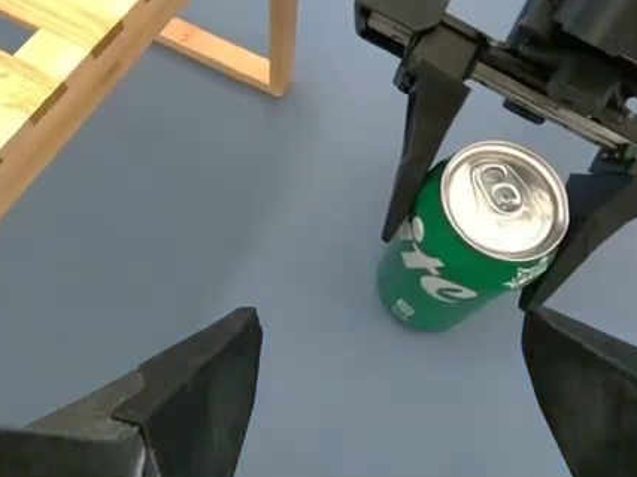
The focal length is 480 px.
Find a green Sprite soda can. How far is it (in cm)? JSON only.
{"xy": [470, 249], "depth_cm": 19.3}
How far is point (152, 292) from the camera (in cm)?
27.8
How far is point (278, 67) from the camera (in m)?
0.326
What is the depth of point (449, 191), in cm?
19.8
